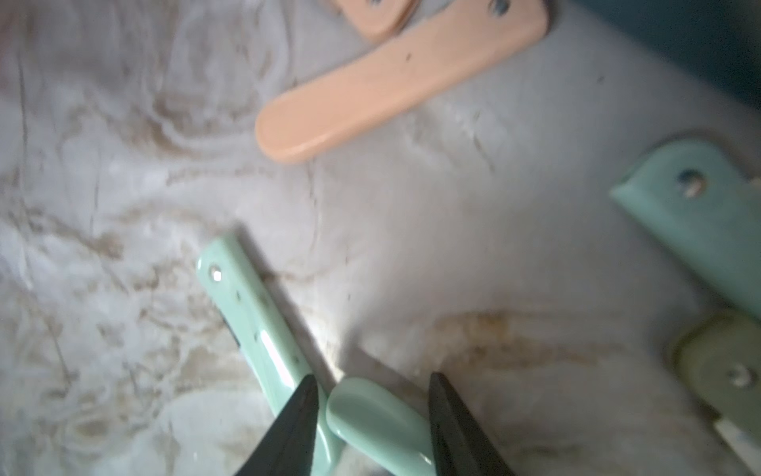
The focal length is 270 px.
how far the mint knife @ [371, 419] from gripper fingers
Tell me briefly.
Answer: The distance from the fingertips to the mint knife @ [371, 419] is 11 mm.
